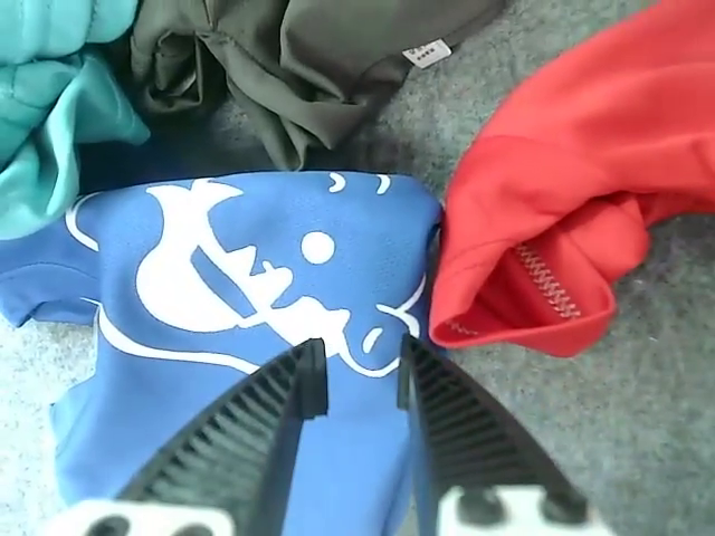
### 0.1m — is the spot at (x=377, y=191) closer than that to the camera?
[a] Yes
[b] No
b

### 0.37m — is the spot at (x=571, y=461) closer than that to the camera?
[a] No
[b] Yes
b

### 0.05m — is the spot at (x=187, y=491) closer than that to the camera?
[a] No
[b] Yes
a

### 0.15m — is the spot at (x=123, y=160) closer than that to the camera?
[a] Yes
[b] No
b

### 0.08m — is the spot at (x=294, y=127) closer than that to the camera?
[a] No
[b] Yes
a

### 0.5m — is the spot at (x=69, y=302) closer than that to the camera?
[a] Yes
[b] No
a

